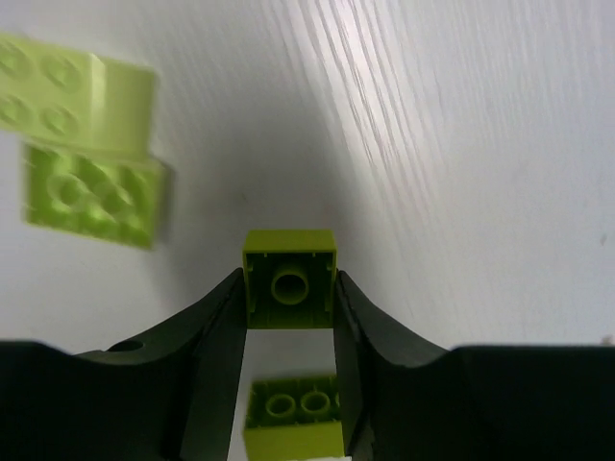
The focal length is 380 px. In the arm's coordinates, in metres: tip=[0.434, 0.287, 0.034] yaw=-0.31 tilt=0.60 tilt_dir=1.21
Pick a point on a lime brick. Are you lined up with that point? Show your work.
Lime brick: at (90, 196)
Where the gripper would land if lowered straight down: (291, 278)
Offset right in the picture ~ -0.072 m
Offset up in the picture ~ 0.034 m
Picture right, in the arm's axes = (cos(yaw), sin(yaw)) = (cos(-0.31), sin(-0.31)) = (0.952, -0.305)
Picture up, in the arm's axes = (-sin(yaw), cos(yaw)) = (0.305, 0.952)
Move = offset right * picture right + offset up * picture up = -0.072 * (0.952, -0.305) + 0.034 * (0.305, 0.952) = (-0.058, 0.054) m
Goal = tip + move = (0.434, 0.287) + (-0.058, 0.054) = (0.376, 0.341) m
Distance to move = sqrt((-0.058)**2 + 0.054**2) = 0.079 m
Lined up (within 0.02 m)? 0.079 >= 0.02, so no
